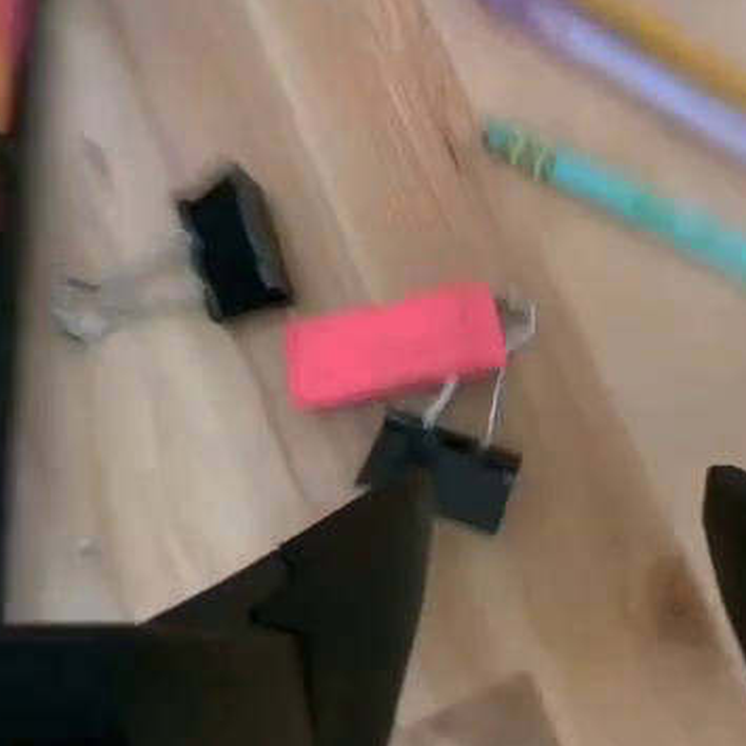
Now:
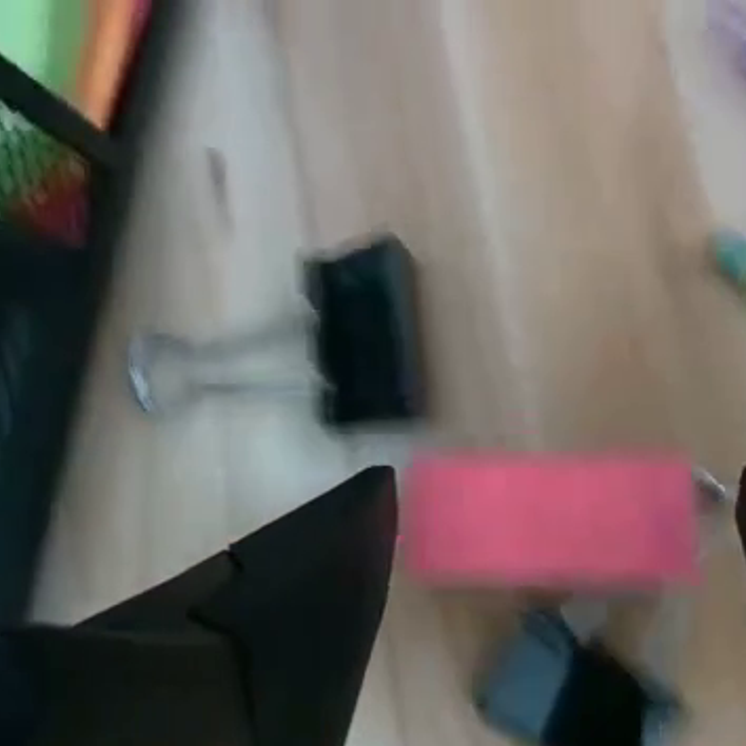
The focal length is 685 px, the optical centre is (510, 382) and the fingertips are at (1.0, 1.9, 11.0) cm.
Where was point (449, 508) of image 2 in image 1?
[315, 352]
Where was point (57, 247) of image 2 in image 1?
out of view
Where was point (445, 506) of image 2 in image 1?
[312, 351]
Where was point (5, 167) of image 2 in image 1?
out of view
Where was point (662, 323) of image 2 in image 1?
[458, 197]
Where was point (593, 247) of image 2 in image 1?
[395, 153]
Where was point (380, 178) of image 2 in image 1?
[220, 129]
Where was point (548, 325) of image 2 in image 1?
[371, 214]
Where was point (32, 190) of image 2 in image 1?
out of view
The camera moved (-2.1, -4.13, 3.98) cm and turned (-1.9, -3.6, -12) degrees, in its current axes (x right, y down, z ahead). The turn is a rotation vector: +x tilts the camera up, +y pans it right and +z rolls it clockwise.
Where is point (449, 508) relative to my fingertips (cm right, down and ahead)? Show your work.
Same point in image 1: (315, 352)
Lens distortion: small
With the camera's turn undone = (315, 352) rotated by (1.9, 3.6, 12) degrees = (373, 295)
Disparity in y = 295 − 508 = -213 px
Pixels from centre = 295 − 382 = -87 px
Depth = (focal length × move down − pixels from centre × move ahead) ÷ disparity = (685 × (-4.13) − (-87) × 3.98) ÷ (-213) = (-2829.05 − (-346.26)) ÷ (-213) = -2482.79 ÷ (-213) = 11.7 cm
Right of the camera = (x − centre x) × depth ÷ focal length = (449 − 510) × 11.7 ÷ 685 = -1.0 cm
Down from the camera = (y − centre y) × depth ÷ focal length = (508 − 382) × 11.7 ÷ 685 = 2.2 cm
Offset = (right, down, depth) − fingertips = (-1.0, 2.2, 11.7) − (1.0, 1.9, 11.0) = (-2.0, 0.3, 0.7) cm
Between the fingers? maybe
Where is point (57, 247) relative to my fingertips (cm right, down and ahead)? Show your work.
Same point in image 1: out of view, so can't triangulate
Estimated depth ≈ 11.8 cm
Right of the camera = (x − centre x) × depth ÷ focal length = (57 − 510) × 11.8 ÷ 685 = -7.8 cm
Down from the camera = (y − centre y) × depth ÷ focal length = (247 − 382) × 11.8 ÷ 685 = -2.3 cm
Offset = (right, down, depth) − fingertips = (-7.8, -2.3, 11.8) − (1.0, 1.9, 11.0) = (-8.8, -4.2, 0.8) cm
Between the fingers? no
